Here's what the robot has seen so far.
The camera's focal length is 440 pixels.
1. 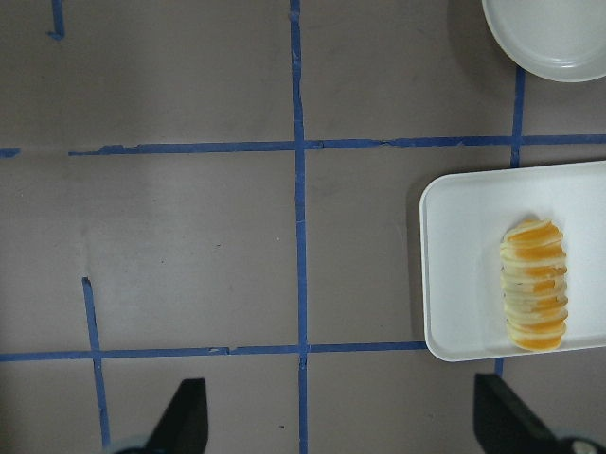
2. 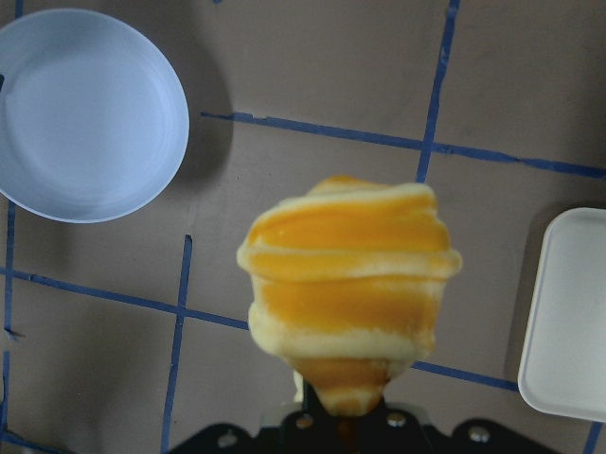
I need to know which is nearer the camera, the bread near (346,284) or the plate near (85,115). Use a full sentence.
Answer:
Checking the bread near (346,284) against the plate near (85,115), the one with less depth is the bread.
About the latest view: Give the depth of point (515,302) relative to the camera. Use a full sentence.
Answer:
The estimated depth of point (515,302) from the camera is 46.7 cm.
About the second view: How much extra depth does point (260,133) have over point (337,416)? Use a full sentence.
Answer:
The distance from the camera to point (260,133) exceeds that to point (337,416) by 36.3 cm.
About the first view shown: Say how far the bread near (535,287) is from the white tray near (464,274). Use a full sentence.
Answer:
The bread near (535,287) and the white tray near (464,274) sit about 7.4 cm from each other.
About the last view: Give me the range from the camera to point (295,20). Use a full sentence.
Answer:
Measured from the camera, point (295,20) is 46.2 cm away.
